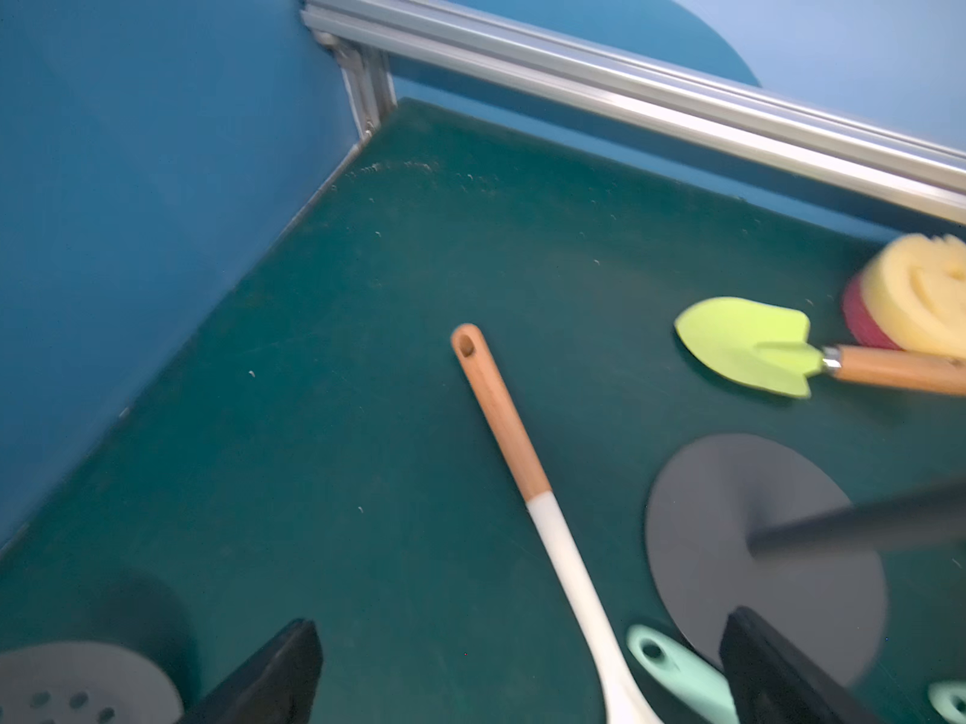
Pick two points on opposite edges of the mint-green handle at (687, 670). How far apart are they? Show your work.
Real span ≈ 2.3 cm
Edge pixels: (670, 692), (699, 656)
Span in the image = √((699 − 670)² + (692 − 656)²) = 46 px
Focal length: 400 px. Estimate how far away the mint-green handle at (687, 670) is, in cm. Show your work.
Depth = focal length × real span ÷ span in the image = 400 × 2.3 ÷ 46 = 20.0 cm
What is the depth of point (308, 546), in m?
0.232
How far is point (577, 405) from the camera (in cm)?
28.0
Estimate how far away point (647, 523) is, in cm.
24.4
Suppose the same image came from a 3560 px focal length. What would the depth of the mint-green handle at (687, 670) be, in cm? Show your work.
Depth = focal length × real span ÷ span in the image = 3560 × 2.3 ÷ 46 = 178.0 cm
